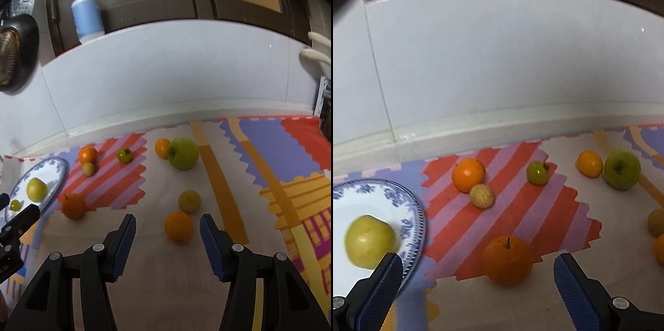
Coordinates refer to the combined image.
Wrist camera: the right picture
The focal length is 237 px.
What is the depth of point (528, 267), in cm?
17.4
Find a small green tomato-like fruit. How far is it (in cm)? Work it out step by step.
Pixel: (537, 172)
Edges: (538, 161), (538, 186)
Apparent size = 186 − 161 = 25 px
Physical size ≈ 2.9 cm
Distance from the camera = focal length × physical size ÷ apparent size = 237 × 2.9 ÷ 25 = 27.5 cm
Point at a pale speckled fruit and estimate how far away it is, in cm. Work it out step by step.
Pixel: (482, 196)
Edges: (473, 186), (490, 207)
Apparent size = √((490 − 473)² + (207 − 186)²) = 27 px
Physical size ≈ 2.8 cm
Distance from the camera = focal length × physical size ÷ apparent size = 237 × 2.8 ÷ 27 = 24.6 cm
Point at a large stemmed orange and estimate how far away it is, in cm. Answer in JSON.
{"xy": [508, 260], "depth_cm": 17.0}
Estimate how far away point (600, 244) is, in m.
0.212
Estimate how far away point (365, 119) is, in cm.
26.3
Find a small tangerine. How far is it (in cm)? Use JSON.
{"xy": [589, 164], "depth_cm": 27.2}
